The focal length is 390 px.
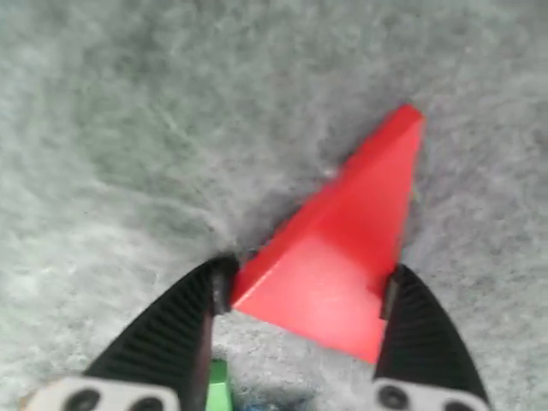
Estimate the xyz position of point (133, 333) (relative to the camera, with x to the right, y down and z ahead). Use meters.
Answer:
(-0.033, 0.029, 0.087)

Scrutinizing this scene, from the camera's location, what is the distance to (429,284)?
0.124 metres

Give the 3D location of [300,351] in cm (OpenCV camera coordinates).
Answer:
(0.7, 5.3, 14.1)

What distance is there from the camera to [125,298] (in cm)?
11.7

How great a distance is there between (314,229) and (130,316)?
0.219 feet

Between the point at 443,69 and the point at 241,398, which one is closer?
the point at 443,69

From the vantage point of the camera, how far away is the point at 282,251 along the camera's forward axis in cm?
10.3

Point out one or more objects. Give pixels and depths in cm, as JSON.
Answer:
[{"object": "red triangle", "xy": [342, 258], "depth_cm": 10.4}]

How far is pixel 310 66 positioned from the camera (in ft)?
0.263

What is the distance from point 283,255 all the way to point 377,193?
0.029 meters

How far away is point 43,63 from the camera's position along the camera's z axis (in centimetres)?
7.5

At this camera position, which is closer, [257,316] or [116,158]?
[116,158]

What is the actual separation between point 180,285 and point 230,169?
3.4 cm

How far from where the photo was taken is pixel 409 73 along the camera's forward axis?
83mm

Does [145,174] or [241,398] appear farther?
[241,398]

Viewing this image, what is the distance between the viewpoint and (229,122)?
0.281 ft

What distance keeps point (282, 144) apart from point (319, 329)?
6.0 cm

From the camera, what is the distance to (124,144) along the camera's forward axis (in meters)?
0.087
